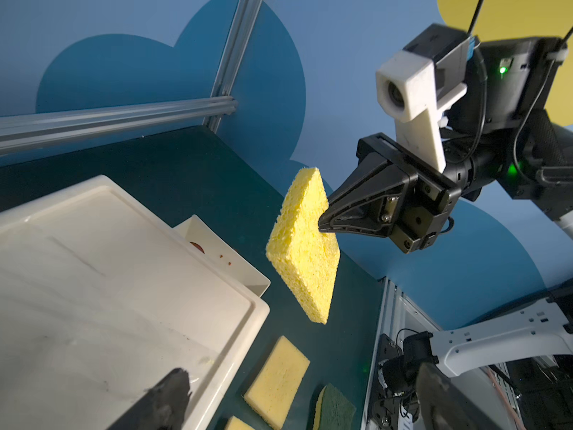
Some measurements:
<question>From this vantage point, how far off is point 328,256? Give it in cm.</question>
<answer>Estimated at 20.6 centimetres.</answer>
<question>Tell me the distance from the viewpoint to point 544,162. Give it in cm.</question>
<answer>Estimated at 20.8 centimetres.</answer>
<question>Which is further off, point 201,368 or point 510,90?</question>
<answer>Point 510,90 is the more distant one.</answer>
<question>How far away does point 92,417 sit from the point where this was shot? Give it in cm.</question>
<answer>Roughly 12.6 centimetres.</answer>
